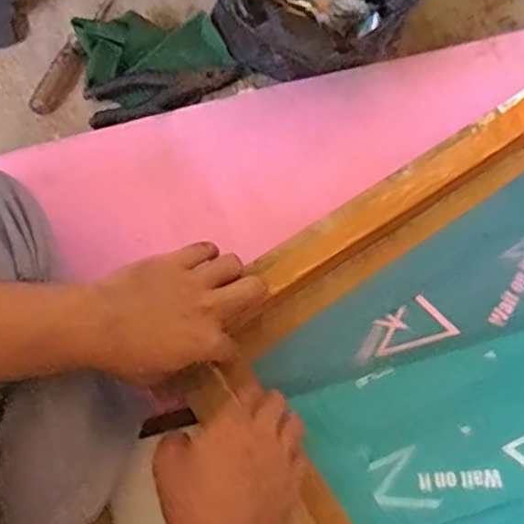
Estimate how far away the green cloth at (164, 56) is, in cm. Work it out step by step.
Opposite edges: (85, 77), (234, 60)
Physical size ~ 14.9 cm
Size in pixels = sqrt((234 - 85)**2 + (77 - 60)**2) = 150 px
Focal length ~ 690 px
Distance = focal length * physical size / size in pixels = 690 * 14.9 / 150 = 68.5 cm
